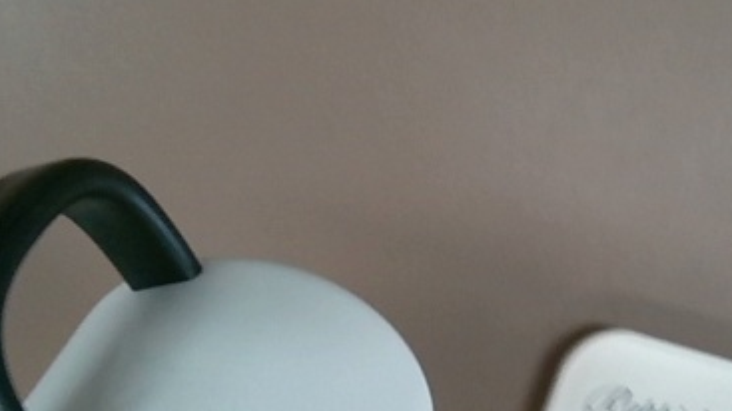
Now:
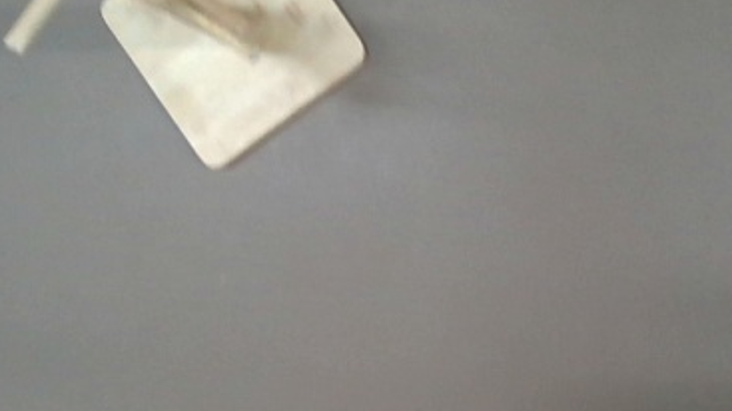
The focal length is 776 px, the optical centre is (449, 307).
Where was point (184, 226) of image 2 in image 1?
out of view
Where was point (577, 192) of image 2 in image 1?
[7, 12]
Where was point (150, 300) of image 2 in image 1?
out of view
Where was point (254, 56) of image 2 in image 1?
out of view
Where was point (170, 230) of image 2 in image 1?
out of view
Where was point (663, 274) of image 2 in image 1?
[153, 185]
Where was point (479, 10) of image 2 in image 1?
out of view
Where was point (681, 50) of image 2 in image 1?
out of view
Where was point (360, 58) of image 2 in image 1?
out of view
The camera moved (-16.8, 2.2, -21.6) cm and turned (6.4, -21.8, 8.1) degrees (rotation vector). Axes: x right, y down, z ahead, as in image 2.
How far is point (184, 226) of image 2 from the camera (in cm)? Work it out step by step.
In image 1: out of view, so can't triangulate
Depth by eye ≈ 64.7 cm
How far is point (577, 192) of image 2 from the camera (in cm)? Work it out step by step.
In image 1: (7, 12)
Lens distortion: small
With the camera's turn undone = (7, 12) rotated by (-6.4, 21.8, -8.1) degrees = (324, 174)
Parallax in x = 324 - 577 = -253 px
Pixels from centre = 324 - 449 = -125 px
Depth = (focal length * move right - pixels from centre * move ahead) / parallax = (776 * (-16.8) - (-125) * (-21.6)) / (-253) = (-13036.8 - 2700) / (-253) = -15736.8 / (-253) = 62.2 cm
